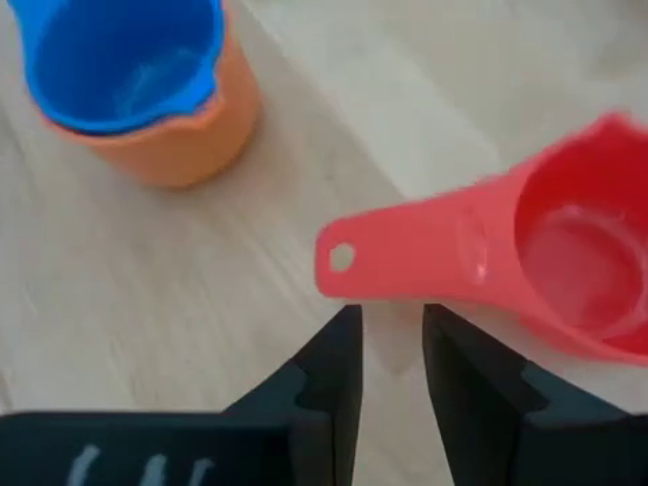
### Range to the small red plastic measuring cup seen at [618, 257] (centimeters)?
approximately 15.9 cm

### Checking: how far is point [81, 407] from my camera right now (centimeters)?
approximately 18.0 cm

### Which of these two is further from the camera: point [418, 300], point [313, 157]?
point [313, 157]

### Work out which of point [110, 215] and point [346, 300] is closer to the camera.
point [346, 300]

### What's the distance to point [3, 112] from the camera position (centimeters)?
approximately 24.0 cm

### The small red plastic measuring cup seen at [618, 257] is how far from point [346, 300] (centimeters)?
approximately 10.5 cm

